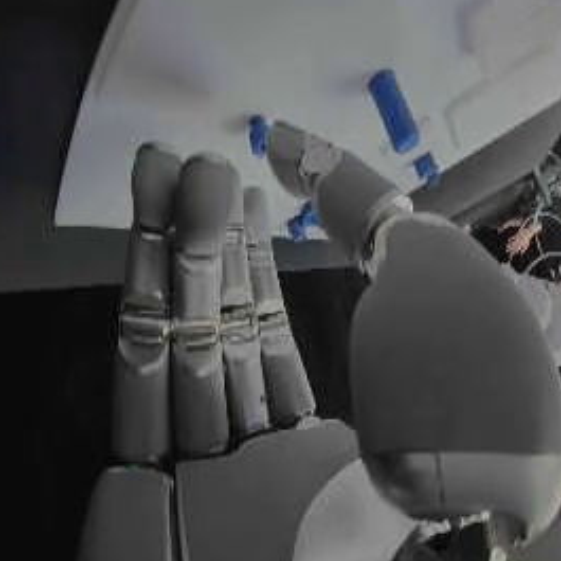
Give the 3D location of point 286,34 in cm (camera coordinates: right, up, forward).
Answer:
(0.0, 8.4, 10.4)

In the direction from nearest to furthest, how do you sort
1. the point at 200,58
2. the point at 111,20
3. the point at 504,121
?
1. the point at 111,20
2. the point at 200,58
3. the point at 504,121

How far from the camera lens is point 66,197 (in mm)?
149

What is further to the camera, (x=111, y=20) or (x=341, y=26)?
(x=341, y=26)

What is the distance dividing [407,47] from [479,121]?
0.559 feet

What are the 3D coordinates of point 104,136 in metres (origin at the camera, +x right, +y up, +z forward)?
(-0.088, 0.055, 0.120)

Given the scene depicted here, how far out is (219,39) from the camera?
9.7cm

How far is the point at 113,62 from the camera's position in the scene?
88 millimetres

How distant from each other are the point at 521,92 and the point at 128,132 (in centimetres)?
33.2

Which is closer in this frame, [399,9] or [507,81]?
[399,9]

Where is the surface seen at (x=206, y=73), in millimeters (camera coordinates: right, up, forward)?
(-34, 72, 110)

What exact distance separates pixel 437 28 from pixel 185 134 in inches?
5.81

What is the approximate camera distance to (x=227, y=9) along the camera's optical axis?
0.087m

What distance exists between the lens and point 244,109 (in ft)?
0.452

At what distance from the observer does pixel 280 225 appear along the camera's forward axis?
320 millimetres

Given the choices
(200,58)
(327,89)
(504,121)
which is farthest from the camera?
(504,121)

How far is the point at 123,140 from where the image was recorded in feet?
0.418

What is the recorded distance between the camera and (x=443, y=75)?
154 millimetres

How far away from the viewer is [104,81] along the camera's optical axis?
0.094m

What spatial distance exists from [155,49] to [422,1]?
123 mm

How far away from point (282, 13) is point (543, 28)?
20.1 cm

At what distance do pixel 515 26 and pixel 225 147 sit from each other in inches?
8.11

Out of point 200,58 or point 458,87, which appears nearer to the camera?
point 200,58
